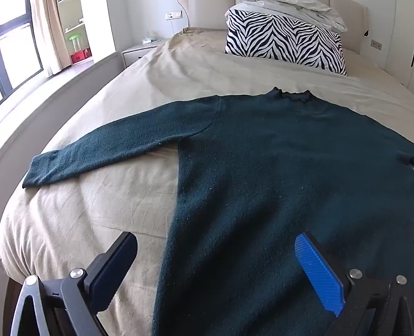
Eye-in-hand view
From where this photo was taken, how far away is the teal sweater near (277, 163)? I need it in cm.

Maybe 27.4 centimeters.

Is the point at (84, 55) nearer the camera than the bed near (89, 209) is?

No.

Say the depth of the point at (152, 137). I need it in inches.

Close to 12.4 inches.

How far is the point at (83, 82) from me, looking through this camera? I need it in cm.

About 116.9 centimeters from the camera.

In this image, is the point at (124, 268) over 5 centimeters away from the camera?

Yes.

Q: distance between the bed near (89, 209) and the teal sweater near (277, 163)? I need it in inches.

Close to 11.1 inches.

